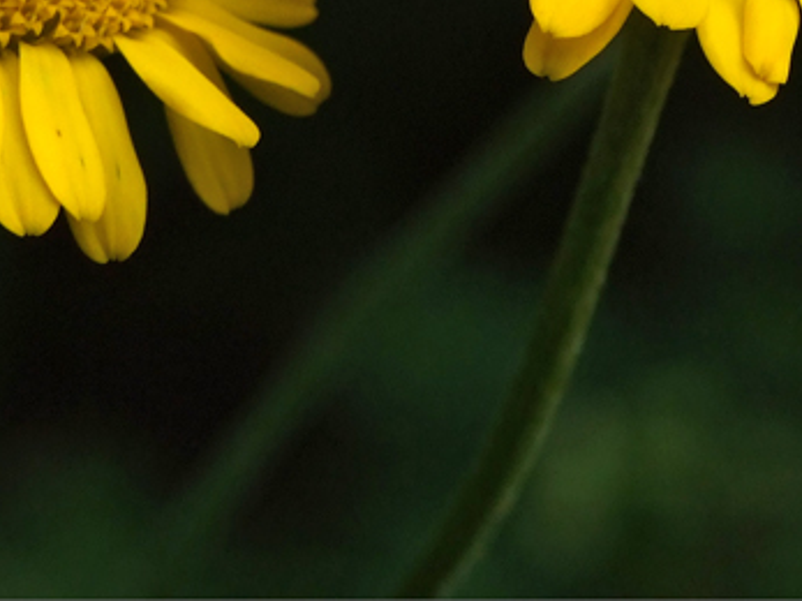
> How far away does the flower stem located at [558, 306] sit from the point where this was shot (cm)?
12 cm
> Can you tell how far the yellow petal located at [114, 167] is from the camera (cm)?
12 cm
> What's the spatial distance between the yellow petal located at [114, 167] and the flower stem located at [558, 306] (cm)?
2 cm
